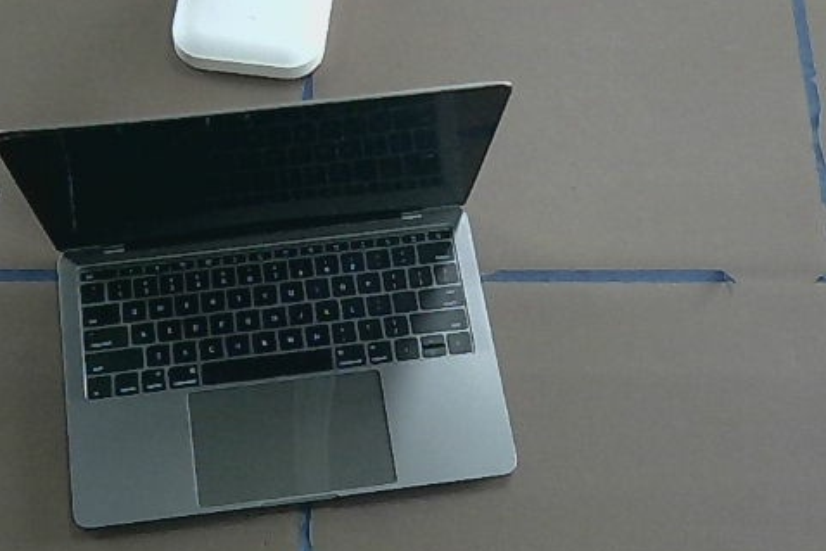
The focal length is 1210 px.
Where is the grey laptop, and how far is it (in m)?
(168, 235), 0.895 m
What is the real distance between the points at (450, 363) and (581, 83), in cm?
27.6
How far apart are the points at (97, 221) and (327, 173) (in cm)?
17.4
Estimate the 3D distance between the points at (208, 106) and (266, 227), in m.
0.115
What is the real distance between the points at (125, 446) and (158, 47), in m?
0.344
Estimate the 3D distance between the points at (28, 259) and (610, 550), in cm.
47.2
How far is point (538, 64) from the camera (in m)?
0.969
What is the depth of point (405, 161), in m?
0.901
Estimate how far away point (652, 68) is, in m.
0.972
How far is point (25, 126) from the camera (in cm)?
92.1
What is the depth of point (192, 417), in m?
0.850
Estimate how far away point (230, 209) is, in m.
0.898
